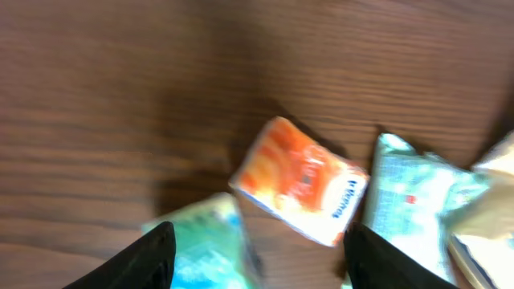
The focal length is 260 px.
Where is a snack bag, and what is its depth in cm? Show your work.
Pixel: (303, 184)
Opposite edges: (251, 148), (352, 214)
Size in the image = √((352 - 251)² + (214 - 148)²) = 121 px
Actual size ≈ 7.9 cm
Distance = focal length · actual size / size in the image = 260 · 7.9 / 121 = 17.0 cm
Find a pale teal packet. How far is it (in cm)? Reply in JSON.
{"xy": [422, 188], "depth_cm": 17.8}
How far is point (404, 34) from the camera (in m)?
0.228
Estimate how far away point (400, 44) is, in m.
0.227
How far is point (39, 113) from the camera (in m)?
0.163
